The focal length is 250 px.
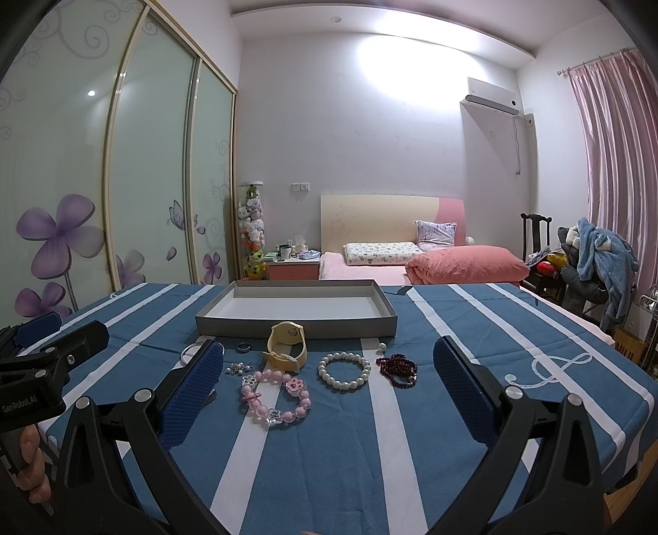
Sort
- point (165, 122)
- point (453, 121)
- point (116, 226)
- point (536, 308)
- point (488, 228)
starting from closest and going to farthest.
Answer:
1. point (536, 308)
2. point (116, 226)
3. point (165, 122)
4. point (453, 121)
5. point (488, 228)

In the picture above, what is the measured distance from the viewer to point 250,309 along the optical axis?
1.635ft

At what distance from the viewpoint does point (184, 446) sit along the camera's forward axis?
0.544 ft

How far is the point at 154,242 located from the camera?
1.239 metres

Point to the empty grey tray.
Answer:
[298,317]

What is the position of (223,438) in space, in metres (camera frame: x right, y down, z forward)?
(-0.101, 0.164, 0.188)

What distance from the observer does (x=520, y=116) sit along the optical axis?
6.917 feet

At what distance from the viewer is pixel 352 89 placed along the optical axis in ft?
7.063

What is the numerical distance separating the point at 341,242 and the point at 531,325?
211.8 centimetres

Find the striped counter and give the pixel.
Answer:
(473, 329)

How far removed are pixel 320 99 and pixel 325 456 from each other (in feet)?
9.024

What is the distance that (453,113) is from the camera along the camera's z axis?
2.177 meters

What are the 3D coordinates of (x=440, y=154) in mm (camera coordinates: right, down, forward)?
(1174, -1185, 2294)

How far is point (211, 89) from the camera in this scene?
163.4cm

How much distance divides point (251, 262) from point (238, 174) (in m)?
0.924

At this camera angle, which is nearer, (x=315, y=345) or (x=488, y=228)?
(x=315, y=345)

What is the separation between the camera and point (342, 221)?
2.404 meters

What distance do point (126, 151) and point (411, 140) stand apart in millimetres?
2443

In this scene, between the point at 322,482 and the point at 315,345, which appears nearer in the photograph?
the point at 322,482
